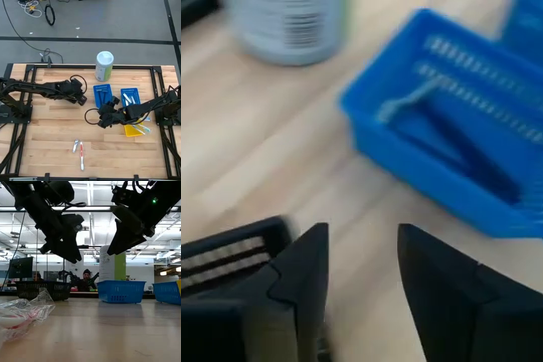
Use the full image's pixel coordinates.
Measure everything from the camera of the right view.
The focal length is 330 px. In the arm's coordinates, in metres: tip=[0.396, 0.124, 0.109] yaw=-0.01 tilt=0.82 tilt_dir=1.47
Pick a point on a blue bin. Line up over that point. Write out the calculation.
Blue bin: at (484, 132)
Spot straight below the gripper: (334, 292)
Error right in the image ≈ 0.121 m
Error up in the image ≈ 0.125 m
Image right, in the arm's axes = (cos(yaw), sin(yaw)) = (cos(-0.01), sin(-0.01)) = (1.000, -0.010)
Image up, in the arm's axes = (-sin(yaw), cos(yaw)) = (0.010, 1.000)
Move = error right · image right + error up · image up = 0.121 · (1.000, -0.010) + 0.125 · (0.010, 1.000) = (0.122, 0.124) m
New position = tip + move = (0.396, 0.124) + (0.122, 0.124) = (0.518, 0.248) m
Length of the move = √(0.122² + 0.124²) = 0.174 m
Lined up to begin with (within 0.02 m)? 0.174 ≥ 0.02, so no
